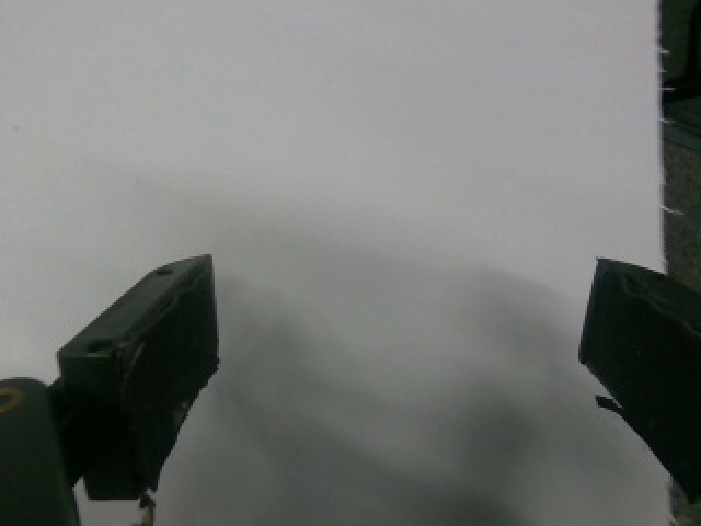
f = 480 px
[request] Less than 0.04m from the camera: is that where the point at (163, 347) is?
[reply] No
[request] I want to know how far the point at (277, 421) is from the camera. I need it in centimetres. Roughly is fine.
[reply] Around 11cm
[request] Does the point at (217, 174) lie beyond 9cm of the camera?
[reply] Yes
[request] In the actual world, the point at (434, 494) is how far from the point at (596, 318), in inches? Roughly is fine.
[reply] Around 2in
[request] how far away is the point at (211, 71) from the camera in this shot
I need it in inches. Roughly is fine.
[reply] Around 6in
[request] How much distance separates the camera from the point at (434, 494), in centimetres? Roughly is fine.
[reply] Around 10cm
